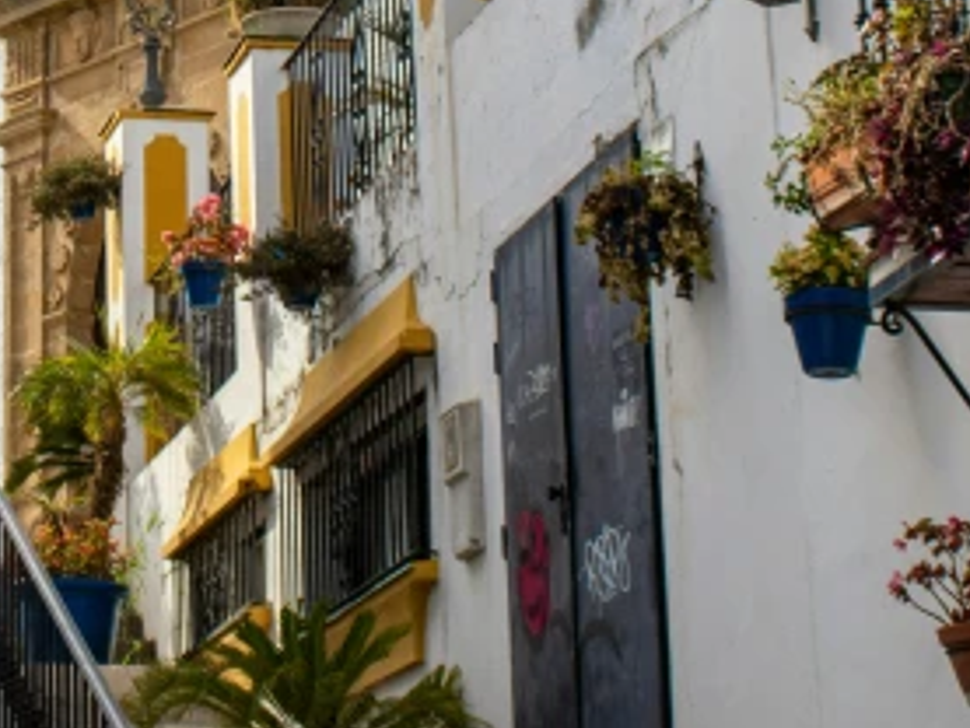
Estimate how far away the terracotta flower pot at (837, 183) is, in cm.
778.9
